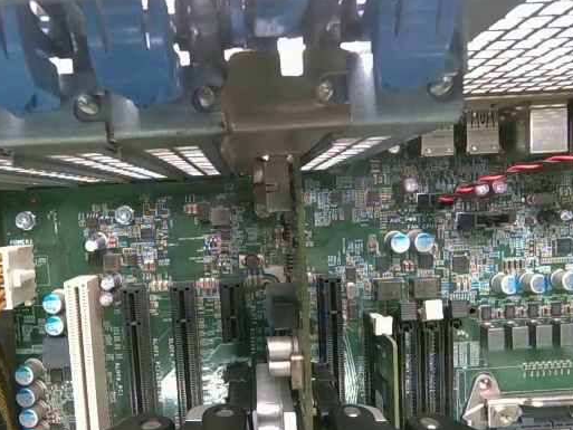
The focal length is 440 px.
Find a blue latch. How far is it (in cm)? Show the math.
Pixel: (122, 40)
Edges: (92, 58), (172, 40)
Size in the image = √((172 - 92)² + (58 - 40)²) = 82 px
True size ≈ 1.2 cm
Depth = focal length · true size / size in the image = 440 · 1.2 / 82 = 6.4 cm
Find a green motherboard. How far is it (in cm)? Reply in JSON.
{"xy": [179, 236], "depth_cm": 18.4}
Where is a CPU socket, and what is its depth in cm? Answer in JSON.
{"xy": [557, 407], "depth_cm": 18.9}
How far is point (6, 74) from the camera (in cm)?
6.3
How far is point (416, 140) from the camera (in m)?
0.171
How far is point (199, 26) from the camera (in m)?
0.072
